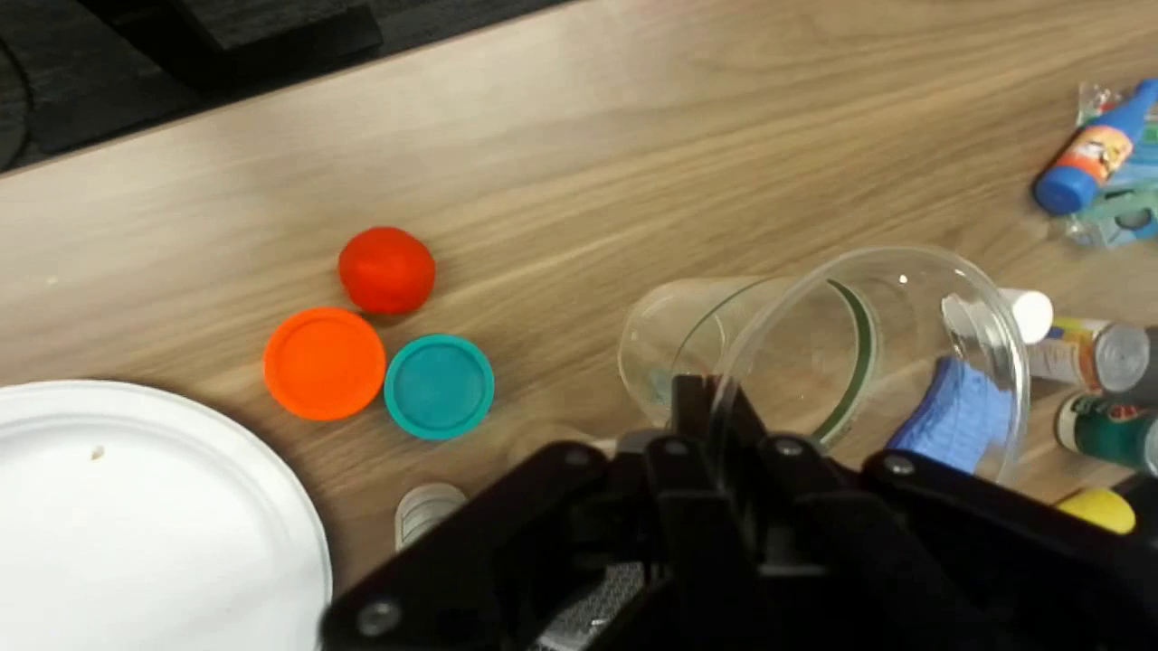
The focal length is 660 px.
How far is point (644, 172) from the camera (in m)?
0.382
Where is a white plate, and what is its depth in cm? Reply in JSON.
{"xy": [166, 557], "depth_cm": 33.6}
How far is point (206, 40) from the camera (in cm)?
99.8
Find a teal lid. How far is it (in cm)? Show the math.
Location: (440, 376)
Endpoints: (384, 387), (494, 387)
Apparent size = 494 − 384 = 110 px
Real size ≈ 5.0 cm
Depth = focal length × real size ÷ apparent size = 660 × 5.0 ÷ 110 = 30.0 cm
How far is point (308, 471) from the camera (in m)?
0.352
